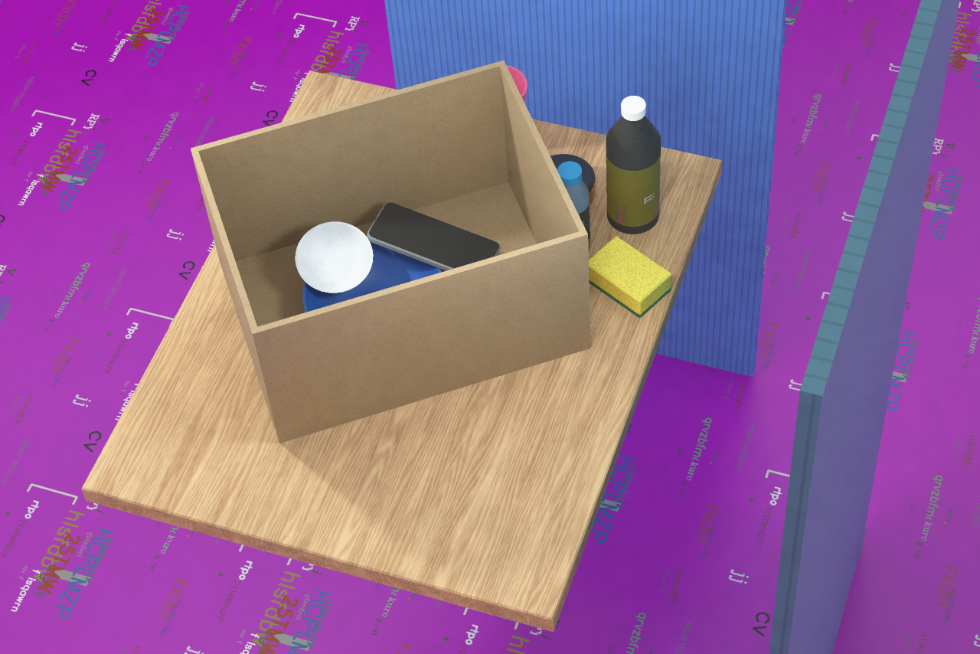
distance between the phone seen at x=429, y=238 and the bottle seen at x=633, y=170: 0.3 meters
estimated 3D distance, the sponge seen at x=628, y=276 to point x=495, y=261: 0.3 meters
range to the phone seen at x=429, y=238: 2.5 meters
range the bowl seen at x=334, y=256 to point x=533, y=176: 0.3 meters
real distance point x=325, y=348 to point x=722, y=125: 1.0 meters
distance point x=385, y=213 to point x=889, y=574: 1.2 meters
